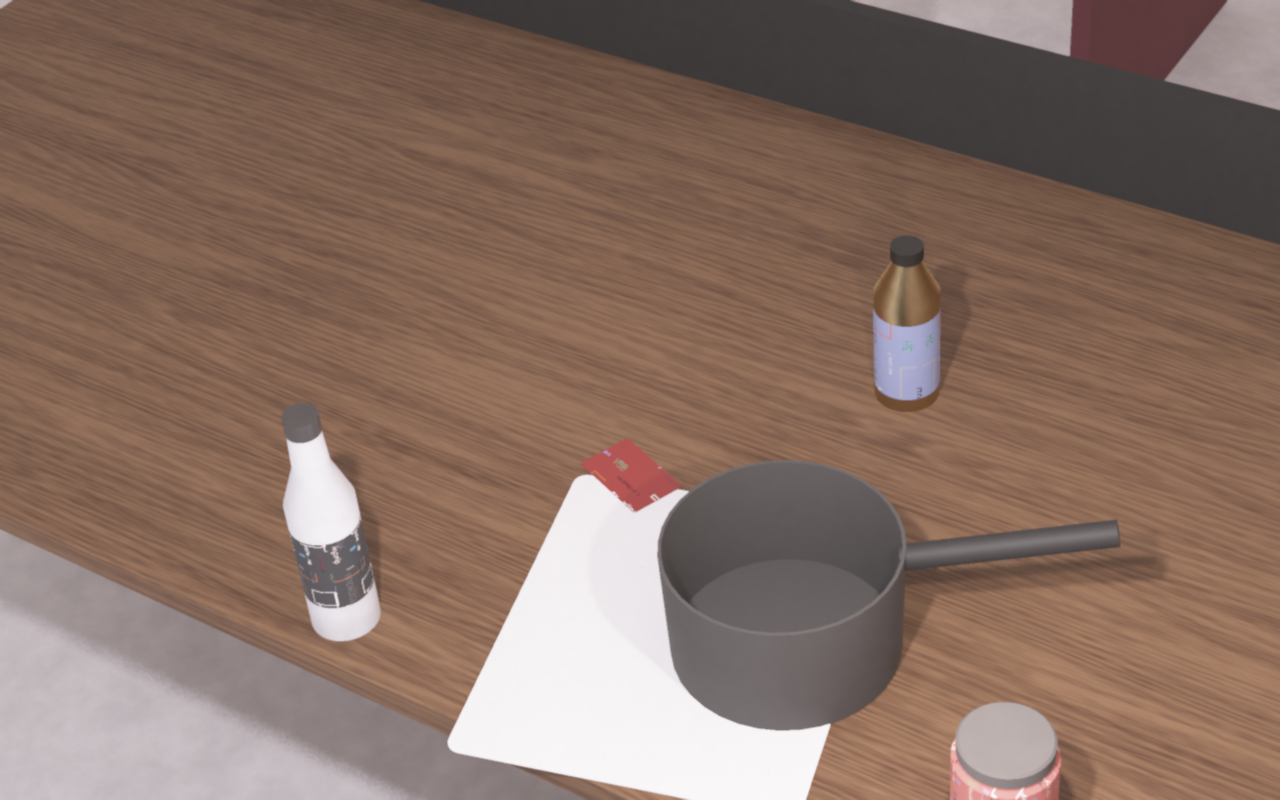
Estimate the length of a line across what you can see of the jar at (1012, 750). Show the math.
Physical span ≈ 7.8 cm
Endpoints: (951, 750), (1059, 750)
Span in pixels = 1059 - 951 = 108 px
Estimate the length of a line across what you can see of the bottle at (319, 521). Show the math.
Physical span ≈ 5.9 cm
Endpoints: (289, 529), (359, 513)
Span in pixels = √((359 - 289)² + (529 - 513)²) = 72 px
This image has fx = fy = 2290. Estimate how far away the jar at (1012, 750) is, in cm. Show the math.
Distance from the camera = focal length × physical span / span in pixels = 2290 × 7.8 / 108 = 165.4 cm
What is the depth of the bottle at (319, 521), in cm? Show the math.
Distance from the camera = focal length × physical span / span in pixels = 2290 × 5.9 / 72 = 187.7 cm
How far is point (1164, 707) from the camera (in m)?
1.83
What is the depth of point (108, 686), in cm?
293.0
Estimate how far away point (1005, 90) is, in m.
2.34
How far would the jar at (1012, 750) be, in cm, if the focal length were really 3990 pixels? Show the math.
Distance from the camera = focal length × physical span / span in pixels = 3990 × 7.8 / 108 = 288.2 cm
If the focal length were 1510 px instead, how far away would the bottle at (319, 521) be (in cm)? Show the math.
Distance from the camera = focal length × physical span / span in pixels = 1510 × 5.9 / 72 = 123.7 cm
